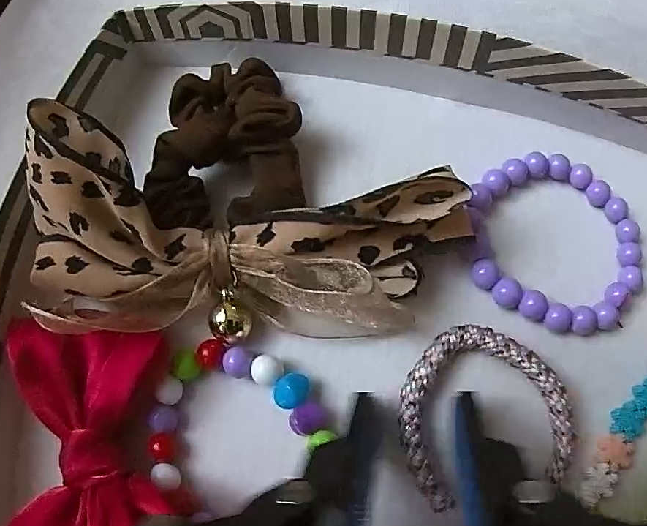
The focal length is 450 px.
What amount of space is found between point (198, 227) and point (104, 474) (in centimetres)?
7.7

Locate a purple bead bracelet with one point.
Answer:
[563,312]

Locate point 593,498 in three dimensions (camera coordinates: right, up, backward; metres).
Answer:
(0.082, -0.074, -0.107)

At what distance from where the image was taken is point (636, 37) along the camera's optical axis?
0.489 feet

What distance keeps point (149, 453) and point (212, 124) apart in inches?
4.06

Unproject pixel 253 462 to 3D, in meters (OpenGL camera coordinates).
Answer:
(-0.023, -0.059, -0.125)

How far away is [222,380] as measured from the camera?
5.25 inches

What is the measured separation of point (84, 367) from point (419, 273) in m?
0.108

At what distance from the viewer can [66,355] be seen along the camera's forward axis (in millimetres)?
124

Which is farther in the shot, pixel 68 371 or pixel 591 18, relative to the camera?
pixel 591 18

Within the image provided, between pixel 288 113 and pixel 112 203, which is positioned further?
pixel 288 113

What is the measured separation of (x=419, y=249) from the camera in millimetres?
127

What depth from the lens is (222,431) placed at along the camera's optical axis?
0.129 meters

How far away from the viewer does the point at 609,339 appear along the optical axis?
12.6 cm

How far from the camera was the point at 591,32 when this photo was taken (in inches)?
6.01

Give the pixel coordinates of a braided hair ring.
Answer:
(490, 345)

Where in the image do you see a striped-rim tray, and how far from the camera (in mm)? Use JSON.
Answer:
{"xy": [563, 71], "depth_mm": 130}

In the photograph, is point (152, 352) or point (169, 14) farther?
point (169, 14)

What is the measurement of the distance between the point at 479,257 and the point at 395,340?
0.122 ft

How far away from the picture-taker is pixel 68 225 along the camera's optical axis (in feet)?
0.379
